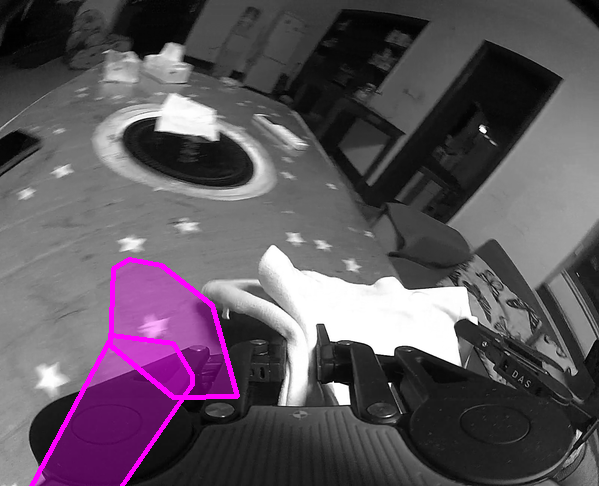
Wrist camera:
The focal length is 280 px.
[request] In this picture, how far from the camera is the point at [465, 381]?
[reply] The camera is 0.06 m from the point at [465, 381].
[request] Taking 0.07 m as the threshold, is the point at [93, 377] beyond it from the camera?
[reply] Yes
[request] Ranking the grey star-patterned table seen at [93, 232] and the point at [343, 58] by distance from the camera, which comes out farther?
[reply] The point at [343, 58], I'd say.
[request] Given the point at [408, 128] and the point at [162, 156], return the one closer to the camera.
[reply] The point at [162, 156] is closer.
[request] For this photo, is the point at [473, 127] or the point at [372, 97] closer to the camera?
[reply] The point at [372, 97] is closer to the camera.
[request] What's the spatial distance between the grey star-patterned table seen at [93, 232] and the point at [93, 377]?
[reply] My estimate is 0.14 m.
